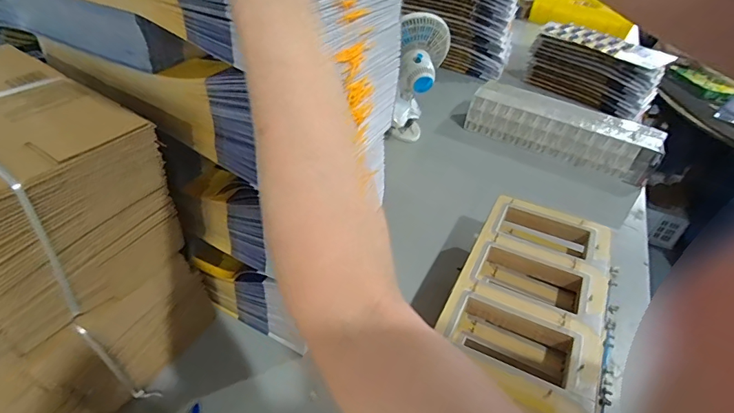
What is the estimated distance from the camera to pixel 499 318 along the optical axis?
640 mm

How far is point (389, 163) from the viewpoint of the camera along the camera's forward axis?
1229 millimetres

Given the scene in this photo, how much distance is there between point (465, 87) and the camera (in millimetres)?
1532

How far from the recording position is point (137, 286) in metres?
0.504

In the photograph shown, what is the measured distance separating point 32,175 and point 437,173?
3.306 ft

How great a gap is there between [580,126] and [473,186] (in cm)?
31.9

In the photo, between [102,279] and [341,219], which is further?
[102,279]

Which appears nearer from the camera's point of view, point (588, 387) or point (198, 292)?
point (588, 387)

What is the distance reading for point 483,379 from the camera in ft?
0.793

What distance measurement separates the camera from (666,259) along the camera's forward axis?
203.9 cm

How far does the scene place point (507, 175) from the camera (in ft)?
3.970

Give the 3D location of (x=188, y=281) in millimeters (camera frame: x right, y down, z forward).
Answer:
(-240, 101, 584)

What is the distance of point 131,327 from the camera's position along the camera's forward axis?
1.697ft

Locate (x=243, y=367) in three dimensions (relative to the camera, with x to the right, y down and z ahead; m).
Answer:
(-0.181, 0.235, 0.636)

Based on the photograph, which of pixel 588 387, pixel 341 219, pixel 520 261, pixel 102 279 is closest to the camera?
pixel 341 219

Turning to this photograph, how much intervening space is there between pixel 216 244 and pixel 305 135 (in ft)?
1.376

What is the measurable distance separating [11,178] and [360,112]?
1.139ft

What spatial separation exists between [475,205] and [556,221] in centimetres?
42.9

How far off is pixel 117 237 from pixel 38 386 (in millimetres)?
172

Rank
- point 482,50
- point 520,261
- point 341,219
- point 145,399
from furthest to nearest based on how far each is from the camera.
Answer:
1. point 482,50
2. point 520,261
3. point 145,399
4. point 341,219

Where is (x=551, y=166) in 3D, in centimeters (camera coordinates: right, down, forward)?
(51.3, -11.2, 121.1)

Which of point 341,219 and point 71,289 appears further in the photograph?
point 71,289

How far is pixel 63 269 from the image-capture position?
16.31 inches
